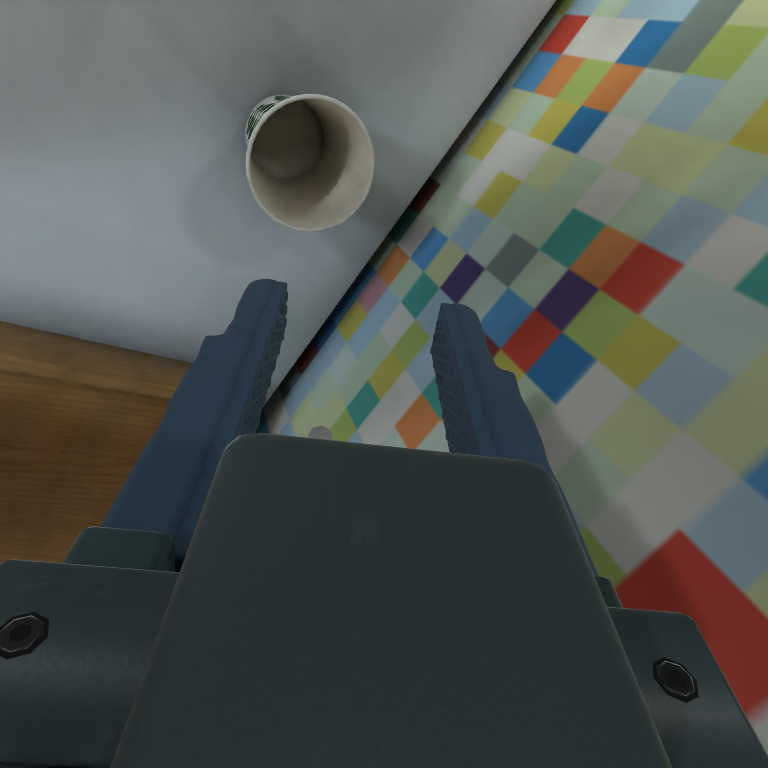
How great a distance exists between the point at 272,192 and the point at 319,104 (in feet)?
0.202

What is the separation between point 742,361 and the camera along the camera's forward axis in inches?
8.83

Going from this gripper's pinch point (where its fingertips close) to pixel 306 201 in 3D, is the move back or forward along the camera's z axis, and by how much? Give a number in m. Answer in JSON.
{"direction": "forward", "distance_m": 0.201}

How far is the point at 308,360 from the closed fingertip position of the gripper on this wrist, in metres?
0.340

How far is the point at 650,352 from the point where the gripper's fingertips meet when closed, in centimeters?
15.7

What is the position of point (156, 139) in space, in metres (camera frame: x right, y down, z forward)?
(-0.149, -0.160, 0.361)

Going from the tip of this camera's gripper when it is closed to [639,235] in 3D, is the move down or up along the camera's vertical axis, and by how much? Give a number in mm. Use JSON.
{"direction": "up", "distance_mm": 56}

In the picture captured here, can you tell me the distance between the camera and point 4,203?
353 millimetres

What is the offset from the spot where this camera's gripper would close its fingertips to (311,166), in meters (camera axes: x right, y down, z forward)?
(-0.045, -0.136, 0.229)

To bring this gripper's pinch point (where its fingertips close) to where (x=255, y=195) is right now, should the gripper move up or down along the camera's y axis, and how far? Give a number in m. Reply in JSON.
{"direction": "up", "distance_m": 0.088}

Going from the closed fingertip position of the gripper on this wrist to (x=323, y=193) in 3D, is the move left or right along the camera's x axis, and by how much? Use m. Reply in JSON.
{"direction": "left", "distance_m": 0.034}

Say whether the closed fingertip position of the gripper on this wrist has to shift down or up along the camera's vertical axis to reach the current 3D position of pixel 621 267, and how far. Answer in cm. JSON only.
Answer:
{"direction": "up", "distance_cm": 4.0}

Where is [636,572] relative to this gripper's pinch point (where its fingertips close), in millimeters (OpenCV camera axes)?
(110, 97, 57)

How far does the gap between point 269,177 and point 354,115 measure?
0.321 feet

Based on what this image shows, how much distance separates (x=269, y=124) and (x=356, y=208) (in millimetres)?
95

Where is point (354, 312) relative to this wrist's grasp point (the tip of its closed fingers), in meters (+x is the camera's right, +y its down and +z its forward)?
(-0.019, -0.041, 0.304)

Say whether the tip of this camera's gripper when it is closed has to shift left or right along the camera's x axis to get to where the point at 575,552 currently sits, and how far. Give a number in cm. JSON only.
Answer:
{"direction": "right", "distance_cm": 2.2}

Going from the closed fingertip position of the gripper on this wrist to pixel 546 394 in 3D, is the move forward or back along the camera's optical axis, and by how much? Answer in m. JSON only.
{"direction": "forward", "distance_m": 0.123}

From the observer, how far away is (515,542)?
43 mm

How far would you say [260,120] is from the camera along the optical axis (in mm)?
297
